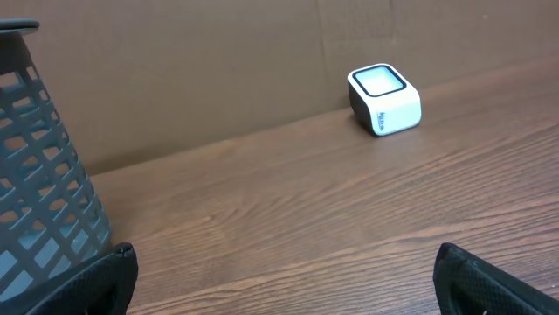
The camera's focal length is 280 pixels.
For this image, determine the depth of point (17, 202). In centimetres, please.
23.4

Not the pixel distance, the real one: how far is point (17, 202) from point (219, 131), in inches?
16.4

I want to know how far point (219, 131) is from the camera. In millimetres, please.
631

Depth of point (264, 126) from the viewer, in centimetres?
63.7

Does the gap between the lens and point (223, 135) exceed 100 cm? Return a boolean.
false

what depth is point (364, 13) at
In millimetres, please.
551

